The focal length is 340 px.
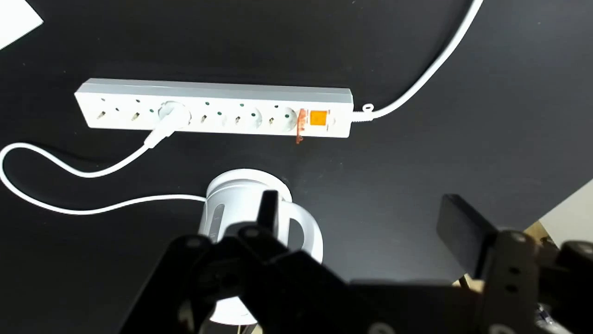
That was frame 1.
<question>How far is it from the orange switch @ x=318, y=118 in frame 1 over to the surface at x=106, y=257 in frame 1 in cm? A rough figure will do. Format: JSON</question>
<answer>{"answer_cm": 53}</answer>
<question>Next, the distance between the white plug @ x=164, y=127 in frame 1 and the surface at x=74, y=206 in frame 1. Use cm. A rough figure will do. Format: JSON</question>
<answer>{"answer_cm": 30}</answer>
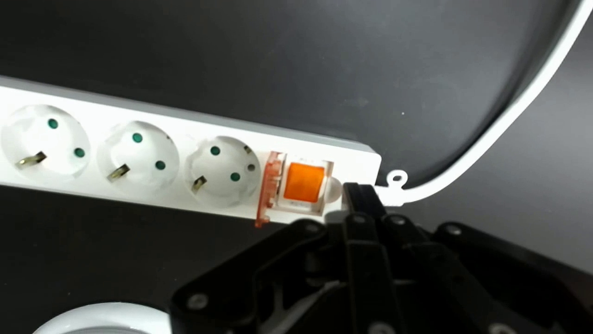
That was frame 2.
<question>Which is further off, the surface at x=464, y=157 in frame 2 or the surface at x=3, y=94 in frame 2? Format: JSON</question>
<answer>{"answer": "surface at x=464, y=157 in frame 2"}</answer>
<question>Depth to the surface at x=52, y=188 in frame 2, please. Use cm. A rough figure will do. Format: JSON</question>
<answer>{"answer_cm": 17}</answer>
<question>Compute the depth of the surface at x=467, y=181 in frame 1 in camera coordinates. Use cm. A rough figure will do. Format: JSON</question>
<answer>{"answer_cm": 52}</answer>
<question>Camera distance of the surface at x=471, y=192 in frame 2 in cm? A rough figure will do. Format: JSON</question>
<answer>{"answer_cm": 25}</answer>
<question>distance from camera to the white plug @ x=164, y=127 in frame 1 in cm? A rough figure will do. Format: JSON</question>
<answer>{"answer_cm": 39}</answer>
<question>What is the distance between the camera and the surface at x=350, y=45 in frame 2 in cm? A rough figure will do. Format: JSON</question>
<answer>{"answer_cm": 21}</answer>
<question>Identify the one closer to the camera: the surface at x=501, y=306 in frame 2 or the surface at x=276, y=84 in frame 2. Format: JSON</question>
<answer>{"answer": "surface at x=501, y=306 in frame 2"}</answer>
